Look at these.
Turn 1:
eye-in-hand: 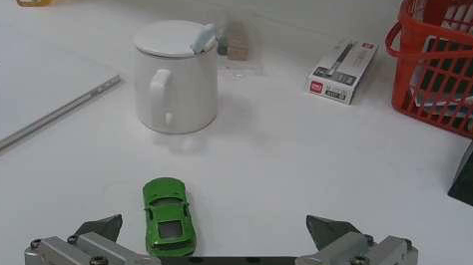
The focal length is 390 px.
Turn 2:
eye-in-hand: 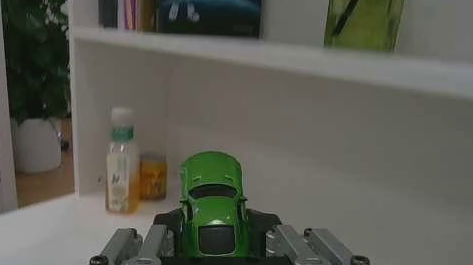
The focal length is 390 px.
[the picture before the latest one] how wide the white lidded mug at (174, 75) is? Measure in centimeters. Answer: 8.7cm.
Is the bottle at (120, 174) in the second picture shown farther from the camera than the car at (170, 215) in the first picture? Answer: Yes.
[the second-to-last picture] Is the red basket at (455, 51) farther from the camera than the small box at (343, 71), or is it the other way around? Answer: The small box.
